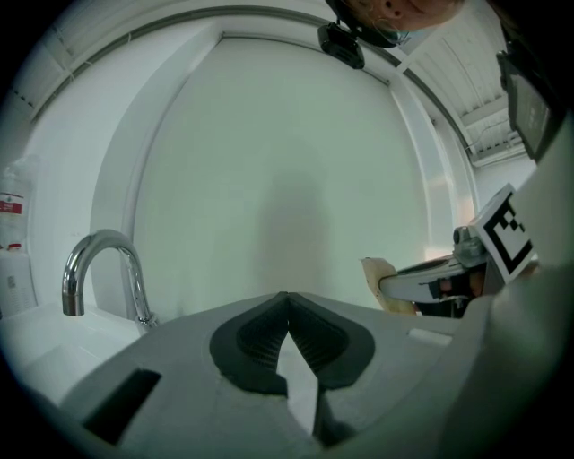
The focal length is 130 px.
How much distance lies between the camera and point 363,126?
562 millimetres

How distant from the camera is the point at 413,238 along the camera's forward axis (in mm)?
588

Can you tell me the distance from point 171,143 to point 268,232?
0.473 metres

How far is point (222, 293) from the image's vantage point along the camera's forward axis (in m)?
0.356

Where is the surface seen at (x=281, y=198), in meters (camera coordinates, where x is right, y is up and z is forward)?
(-0.021, 0.093, 0.420)

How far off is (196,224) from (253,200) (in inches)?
7.23

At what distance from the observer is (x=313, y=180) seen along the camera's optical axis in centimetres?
45.4

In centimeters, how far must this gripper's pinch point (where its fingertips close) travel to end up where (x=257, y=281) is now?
30.9

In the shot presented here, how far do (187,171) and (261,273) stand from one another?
39.8 centimetres

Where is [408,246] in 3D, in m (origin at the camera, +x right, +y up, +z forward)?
(0.633, -0.096, 0.570)

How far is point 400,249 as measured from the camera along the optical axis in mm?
548

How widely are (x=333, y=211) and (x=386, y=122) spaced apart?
819 mm

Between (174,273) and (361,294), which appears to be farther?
(361,294)

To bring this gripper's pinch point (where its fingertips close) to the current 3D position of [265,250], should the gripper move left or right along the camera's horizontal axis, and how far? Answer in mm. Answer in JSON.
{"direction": "left", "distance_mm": 76}

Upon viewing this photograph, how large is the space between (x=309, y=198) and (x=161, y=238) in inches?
19.27

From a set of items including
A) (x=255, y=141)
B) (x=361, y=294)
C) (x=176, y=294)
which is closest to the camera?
(x=176, y=294)

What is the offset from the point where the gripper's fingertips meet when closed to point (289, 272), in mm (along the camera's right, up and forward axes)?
(-4, -87, 298)

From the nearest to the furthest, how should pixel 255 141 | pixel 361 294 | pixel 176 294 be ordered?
pixel 176 294 → pixel 255 141 → pixel 361 294

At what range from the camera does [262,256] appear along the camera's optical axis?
392mm

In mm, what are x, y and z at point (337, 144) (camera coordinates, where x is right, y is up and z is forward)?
(209, 350, 499)

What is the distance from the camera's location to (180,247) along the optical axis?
1.104 feet

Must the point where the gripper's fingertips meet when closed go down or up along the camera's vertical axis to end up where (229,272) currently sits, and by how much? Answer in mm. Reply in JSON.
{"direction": "down", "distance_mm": 76}

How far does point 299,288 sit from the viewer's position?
1.350 ft

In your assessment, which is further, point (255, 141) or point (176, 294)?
point (255, 141)

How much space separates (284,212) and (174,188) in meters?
0.361

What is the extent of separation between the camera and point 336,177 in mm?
479
